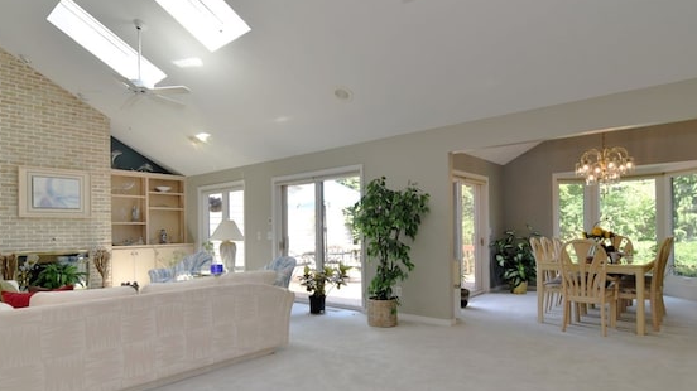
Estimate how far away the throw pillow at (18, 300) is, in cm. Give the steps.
Opposite edges: (0, 294), (32, 295)
True size ~ 20.0 cm
Size in the image = sqrt((32 - 0)**2 + (295 - 294)**2) = 32 px
Focal length ~ 420 px
Distance from the camera = focal length * true size / size in the image = 420 * 20.0 / 32 = 262.5 cm
